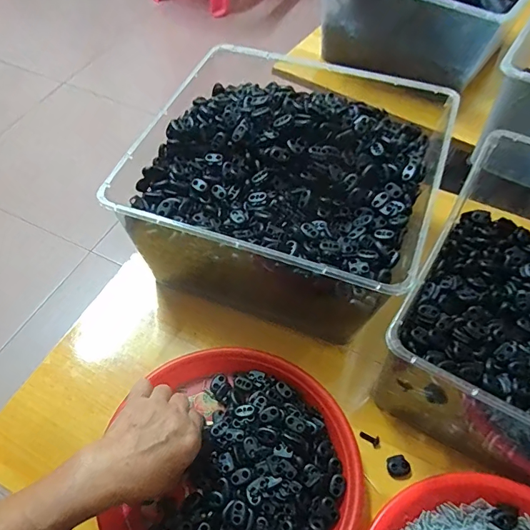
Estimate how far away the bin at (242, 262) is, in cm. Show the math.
Opposite edges: (99, 187), (417, 269)
Real span ≈ 37.5 cm
Apparent span = sqrt((417 - 99)^2 + (269 - 187)^2) = 328 px
Focal length ≈ 430 px
Distance = focal length * real span / apparent span = 430 * 37.5 / 328 = 49.2 cm
